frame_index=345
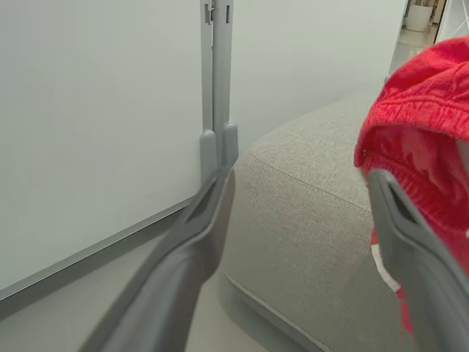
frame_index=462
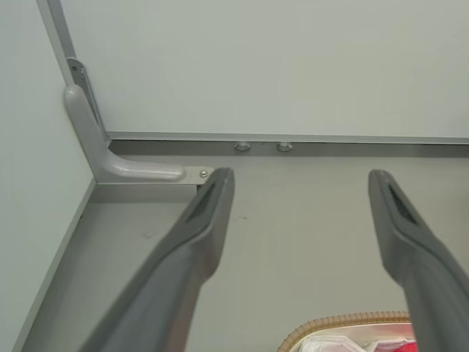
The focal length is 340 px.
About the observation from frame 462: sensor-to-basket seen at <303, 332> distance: 36.1cm
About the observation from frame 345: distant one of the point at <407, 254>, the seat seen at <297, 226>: the seat seen at <297, 226>
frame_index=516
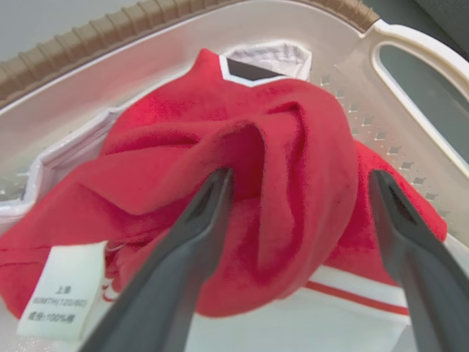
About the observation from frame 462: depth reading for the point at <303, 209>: 67.9cm
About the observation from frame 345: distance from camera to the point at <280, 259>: 45.7cm
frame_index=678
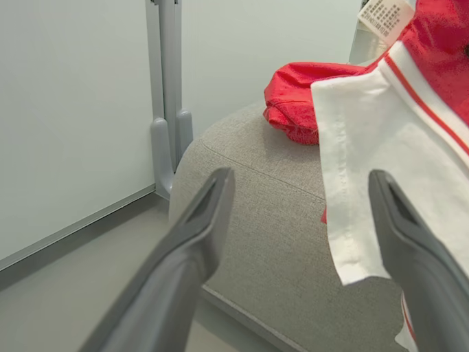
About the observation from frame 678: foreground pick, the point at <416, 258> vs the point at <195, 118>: the point at <416, 258>
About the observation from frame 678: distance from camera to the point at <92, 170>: 67.8cm
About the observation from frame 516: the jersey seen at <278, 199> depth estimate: 9.8cm
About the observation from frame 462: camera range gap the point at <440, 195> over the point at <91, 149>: 10.7cm
